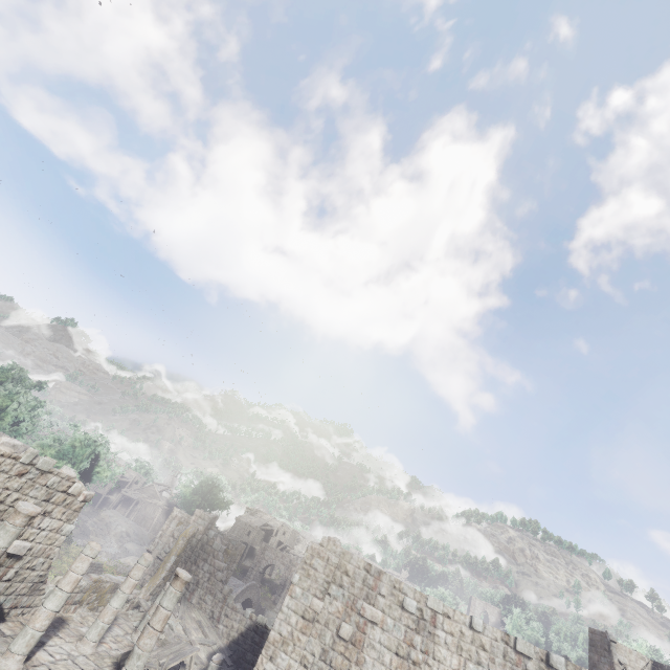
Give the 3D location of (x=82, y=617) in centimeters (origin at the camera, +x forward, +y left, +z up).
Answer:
(1488, 1123, -1253)

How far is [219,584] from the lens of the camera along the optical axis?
2086cm

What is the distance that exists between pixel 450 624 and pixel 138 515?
2909 inches

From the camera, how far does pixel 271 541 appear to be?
67375mm

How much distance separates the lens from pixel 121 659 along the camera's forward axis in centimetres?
1258

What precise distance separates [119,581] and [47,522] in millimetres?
7554

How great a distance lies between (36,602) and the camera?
1300cm

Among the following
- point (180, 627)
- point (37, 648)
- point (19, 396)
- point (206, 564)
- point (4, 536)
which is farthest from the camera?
point (19, 396)

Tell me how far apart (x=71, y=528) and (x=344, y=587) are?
1103 cm

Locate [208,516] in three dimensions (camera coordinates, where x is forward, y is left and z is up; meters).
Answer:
(23.00, 8.66, -12.47)

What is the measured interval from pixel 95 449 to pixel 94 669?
20129mm

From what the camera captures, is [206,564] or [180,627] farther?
[206,564]

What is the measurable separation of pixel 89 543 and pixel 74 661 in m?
4.35

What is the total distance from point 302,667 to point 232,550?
21.7 metres

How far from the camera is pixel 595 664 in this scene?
2592cm

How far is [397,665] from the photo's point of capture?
11.2 m

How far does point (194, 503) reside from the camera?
218 feet

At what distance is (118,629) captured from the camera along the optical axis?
1559cm

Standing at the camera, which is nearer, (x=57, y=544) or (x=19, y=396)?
(x=57, y=544)

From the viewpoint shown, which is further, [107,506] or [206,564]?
[107,506]

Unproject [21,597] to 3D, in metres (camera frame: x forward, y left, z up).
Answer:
(12.35, 11.56, -9.67)

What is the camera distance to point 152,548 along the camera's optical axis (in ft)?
101

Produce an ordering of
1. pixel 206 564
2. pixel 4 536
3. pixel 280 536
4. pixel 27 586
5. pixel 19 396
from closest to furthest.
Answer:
pixel 4 536, pixel 27 586, pixel 206 564, pixel 19 396, pixel 280 536
